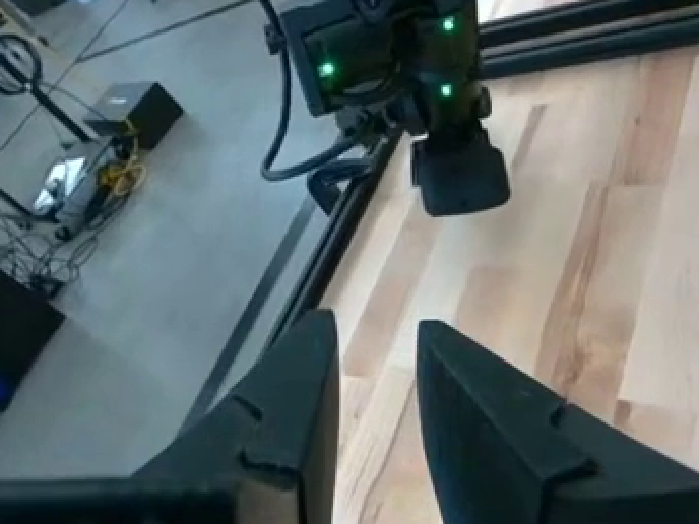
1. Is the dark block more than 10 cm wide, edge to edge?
no
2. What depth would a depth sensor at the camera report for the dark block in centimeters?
47.4 cm
